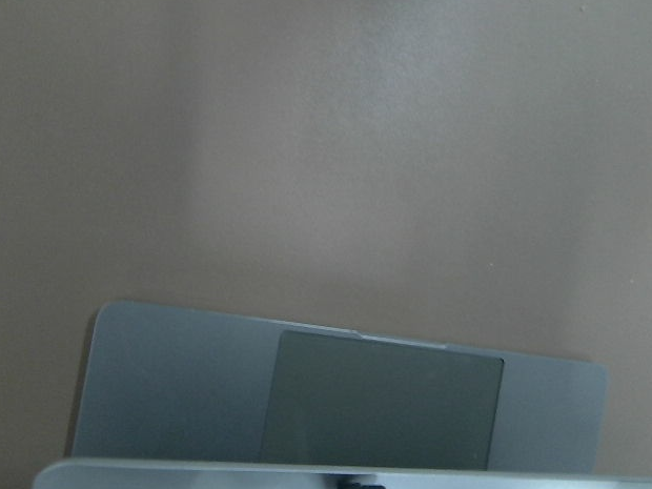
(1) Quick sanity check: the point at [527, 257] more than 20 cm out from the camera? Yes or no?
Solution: yes
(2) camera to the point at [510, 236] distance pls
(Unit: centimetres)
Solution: about 29.2 cm
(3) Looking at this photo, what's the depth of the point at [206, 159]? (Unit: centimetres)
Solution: about 23.6 cm
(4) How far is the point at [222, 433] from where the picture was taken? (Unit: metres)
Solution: about 0.237 m
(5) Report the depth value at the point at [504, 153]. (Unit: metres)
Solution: about 0.289 m
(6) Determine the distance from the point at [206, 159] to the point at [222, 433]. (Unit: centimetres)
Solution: about 13.4 cm
